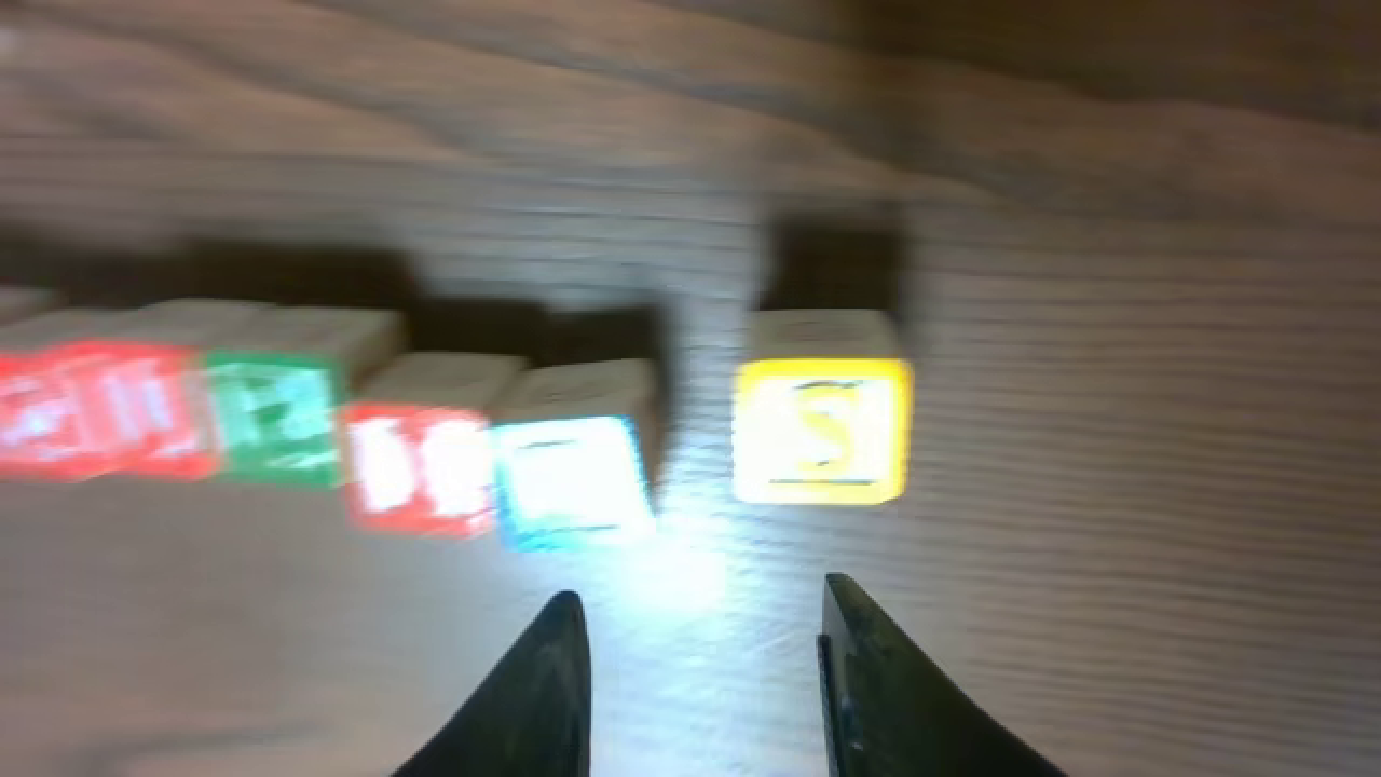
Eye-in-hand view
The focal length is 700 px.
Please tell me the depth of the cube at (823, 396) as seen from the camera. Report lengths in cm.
12.8 cm
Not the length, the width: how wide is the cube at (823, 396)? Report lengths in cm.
3.1 cm
